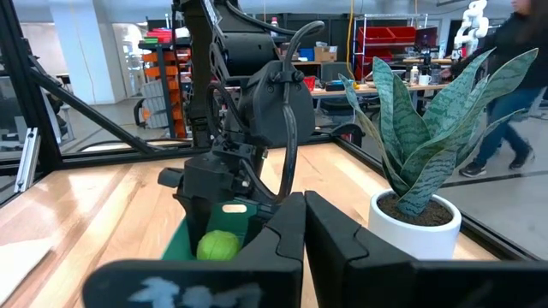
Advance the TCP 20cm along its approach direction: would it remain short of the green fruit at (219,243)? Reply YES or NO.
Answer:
NO
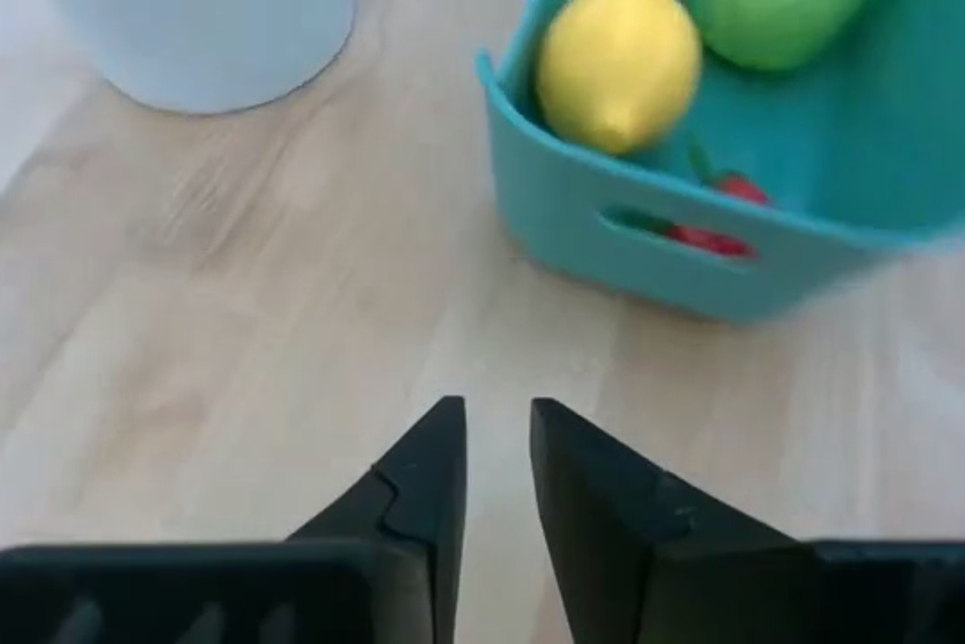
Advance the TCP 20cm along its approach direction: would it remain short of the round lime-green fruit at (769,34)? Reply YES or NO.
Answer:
NO
